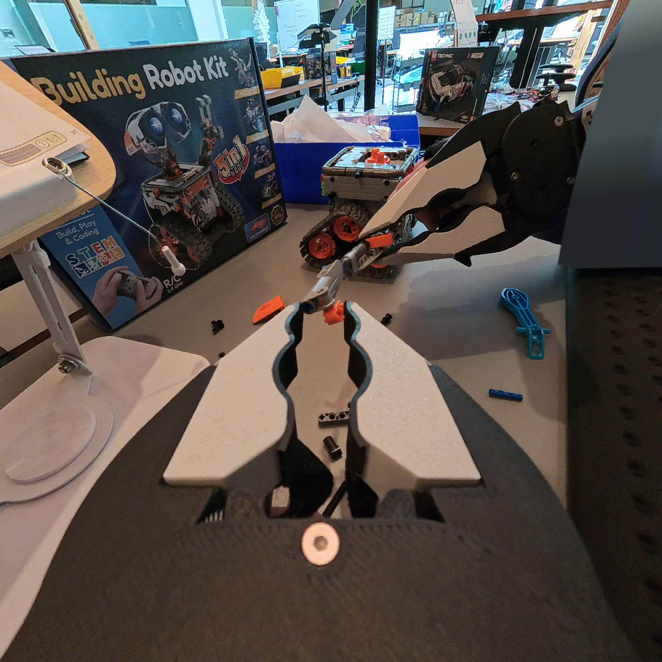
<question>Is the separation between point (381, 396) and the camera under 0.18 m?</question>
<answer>yes</answer>
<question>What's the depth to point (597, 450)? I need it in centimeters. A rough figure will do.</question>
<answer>~20 cm</answer>
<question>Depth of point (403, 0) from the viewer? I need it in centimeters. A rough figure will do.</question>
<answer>~487 cm</answer>
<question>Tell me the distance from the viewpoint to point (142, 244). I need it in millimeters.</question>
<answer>~325 mm</answer>
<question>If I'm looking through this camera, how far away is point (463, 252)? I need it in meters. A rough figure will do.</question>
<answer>~0.23 m</answer>
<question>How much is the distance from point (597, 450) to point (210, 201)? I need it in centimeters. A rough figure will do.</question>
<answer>~45 cm</answer>
